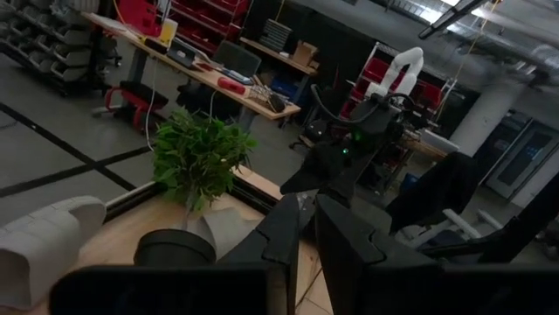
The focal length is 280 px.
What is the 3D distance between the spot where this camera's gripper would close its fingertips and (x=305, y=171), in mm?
387

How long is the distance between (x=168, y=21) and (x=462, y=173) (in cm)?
257.2

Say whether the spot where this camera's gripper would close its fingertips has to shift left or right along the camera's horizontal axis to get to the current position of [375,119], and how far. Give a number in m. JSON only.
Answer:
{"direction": "right", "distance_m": 0.143}

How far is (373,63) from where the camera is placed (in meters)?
3.790

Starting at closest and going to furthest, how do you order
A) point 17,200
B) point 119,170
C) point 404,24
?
point 17,200 < point 119,170 < point 404,24

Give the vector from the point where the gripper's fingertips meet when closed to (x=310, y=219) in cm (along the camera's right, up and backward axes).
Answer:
(6.8, -14.0, -65.1)

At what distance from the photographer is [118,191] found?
1831mm

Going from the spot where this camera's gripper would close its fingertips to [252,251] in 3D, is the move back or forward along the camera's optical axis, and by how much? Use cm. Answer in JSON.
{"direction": "back", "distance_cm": 4.7}

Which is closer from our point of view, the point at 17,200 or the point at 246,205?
the point at 246,205

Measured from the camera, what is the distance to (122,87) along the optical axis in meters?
2.515

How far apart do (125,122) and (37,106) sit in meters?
0.627

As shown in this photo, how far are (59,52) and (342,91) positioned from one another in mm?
3116

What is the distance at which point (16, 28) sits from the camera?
237.4cm

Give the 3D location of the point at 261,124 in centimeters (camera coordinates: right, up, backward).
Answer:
(-30.2, 53.8, -431.9)

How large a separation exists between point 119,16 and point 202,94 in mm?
923

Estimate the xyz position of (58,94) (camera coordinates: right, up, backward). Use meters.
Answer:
(-1.997, 0.591, -2.507)

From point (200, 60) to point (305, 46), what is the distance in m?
2.303

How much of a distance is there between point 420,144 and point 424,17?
2786 millimetres

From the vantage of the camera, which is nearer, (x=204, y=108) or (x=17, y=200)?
(x=17, y=200)

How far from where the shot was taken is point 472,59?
4491 mm

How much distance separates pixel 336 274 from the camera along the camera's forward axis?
0.080m

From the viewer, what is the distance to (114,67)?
3248mm

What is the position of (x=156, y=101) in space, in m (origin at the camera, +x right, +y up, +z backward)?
(-1.148, 0.543, -2.593)

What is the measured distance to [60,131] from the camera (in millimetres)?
2084

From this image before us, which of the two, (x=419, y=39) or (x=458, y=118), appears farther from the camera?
(x=458, y=118)

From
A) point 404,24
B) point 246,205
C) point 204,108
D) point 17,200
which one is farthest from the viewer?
point 404,24

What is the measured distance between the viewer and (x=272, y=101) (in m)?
2.123
